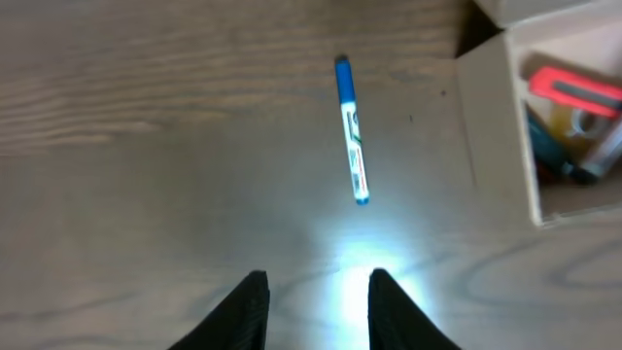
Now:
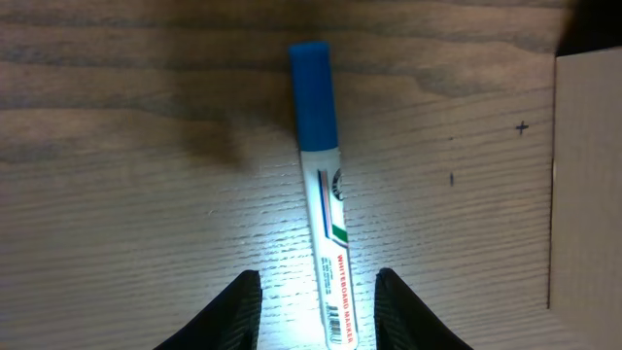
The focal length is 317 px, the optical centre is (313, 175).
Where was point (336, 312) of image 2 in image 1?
[357, 176]
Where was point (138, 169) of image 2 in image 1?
[278, 116]
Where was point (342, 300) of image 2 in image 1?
[360, 171]
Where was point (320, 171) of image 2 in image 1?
[348, 111]
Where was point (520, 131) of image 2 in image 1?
[443, 95]
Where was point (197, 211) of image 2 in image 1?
[299, 133]
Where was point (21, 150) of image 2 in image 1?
[238, 109]
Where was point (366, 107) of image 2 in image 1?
[369, 87]
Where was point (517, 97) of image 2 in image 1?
[439, 80]
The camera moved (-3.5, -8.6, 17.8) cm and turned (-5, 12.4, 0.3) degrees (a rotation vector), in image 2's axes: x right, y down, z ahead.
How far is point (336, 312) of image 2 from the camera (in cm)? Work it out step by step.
Match in image 1: (357, 176)
Lens distortion: small
Corrected for the turn = (357, 176) rotated by (5, -12.4, -0.3) degrees = (288, 148)
Disparity in y = 148 - 312 = -164 px
Pixels from centre = 148 - 175 = -27 px
Depth = (focal length * move down - pixels from centre * move ahead) / disparity = (317 * (-8.6) - (-27) * 17.8) / (-164) = (-2726.2 - (-480.6)) / (-164) = -2245.6 / (-164) = 13.7 cm
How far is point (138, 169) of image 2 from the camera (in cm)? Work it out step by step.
Match in image 1: (278, 116)
Lens distortion: small
Corrected for the turn = (278, 116) rotated by (5, -12.4, -0.3) degrees = (204, 83)
Disparity in y = 83 - 169 = -86 px
Pixels from centre = 83 - 175 = -92 px
Depth = (focal length * move down - pixels from centre * move ahead) / disparity = (317 * (-8.6) - (-92) * 17.8) / (-86) = (-2726.2 - (-1637.6)) / (-86) = -1088.6 / (-86) = 12.7 cm
